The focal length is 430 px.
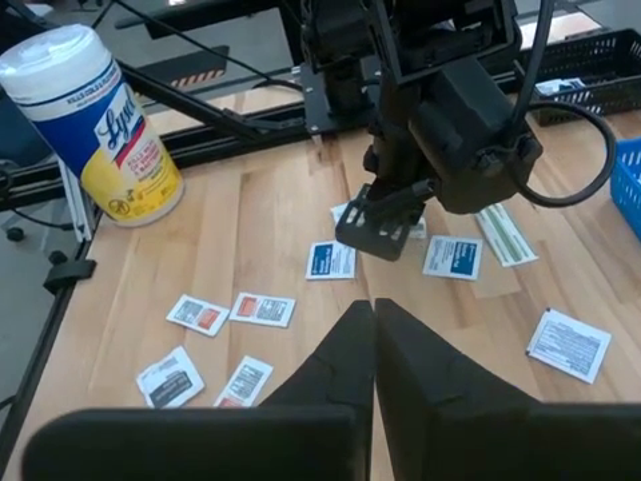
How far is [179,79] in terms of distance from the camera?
9.314 ft

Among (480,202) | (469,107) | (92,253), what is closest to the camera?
(469,107)

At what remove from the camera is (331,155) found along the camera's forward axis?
22.32 inches

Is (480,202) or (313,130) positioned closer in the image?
(480,202)

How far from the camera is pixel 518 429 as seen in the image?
39mm

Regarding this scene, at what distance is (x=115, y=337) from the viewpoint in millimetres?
442

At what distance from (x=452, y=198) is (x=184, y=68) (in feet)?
10.05

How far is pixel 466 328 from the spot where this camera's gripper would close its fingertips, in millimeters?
285

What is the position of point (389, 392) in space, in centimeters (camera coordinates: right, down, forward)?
(1.4, 3.0, 8.4)

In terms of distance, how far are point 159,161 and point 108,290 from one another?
0.539 ft

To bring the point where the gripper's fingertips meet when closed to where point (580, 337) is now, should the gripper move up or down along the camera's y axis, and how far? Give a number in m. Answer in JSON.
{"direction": "down", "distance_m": 0.058}

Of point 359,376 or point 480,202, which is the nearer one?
point 359,376

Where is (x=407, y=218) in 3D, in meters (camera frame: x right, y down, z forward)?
(0.070, -0.018, 0.342)

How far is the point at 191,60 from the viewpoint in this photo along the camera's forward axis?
3.02m

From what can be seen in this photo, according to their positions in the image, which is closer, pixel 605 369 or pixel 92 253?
pixel 605 369

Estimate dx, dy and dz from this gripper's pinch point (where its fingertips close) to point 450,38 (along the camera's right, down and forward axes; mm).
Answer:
(62, -137, 139)

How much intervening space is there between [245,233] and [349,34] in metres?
0.26

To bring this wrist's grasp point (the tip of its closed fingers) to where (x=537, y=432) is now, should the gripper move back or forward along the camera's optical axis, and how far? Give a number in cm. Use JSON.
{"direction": "back", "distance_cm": 7.3}

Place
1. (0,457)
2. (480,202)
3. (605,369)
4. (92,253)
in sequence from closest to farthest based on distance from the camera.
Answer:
(480,202) → (605,369) → (0,457) → (92,253)

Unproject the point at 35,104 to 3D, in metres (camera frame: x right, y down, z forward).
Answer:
(-0.276, -0.131, 0.423)

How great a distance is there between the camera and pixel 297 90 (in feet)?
2.28

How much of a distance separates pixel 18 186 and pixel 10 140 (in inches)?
43.76

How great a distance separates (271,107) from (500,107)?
0.49 m

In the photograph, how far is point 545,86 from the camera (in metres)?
0.54

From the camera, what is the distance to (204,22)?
95.5 centimetres

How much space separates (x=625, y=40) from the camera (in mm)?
529

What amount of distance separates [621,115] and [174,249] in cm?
55.4
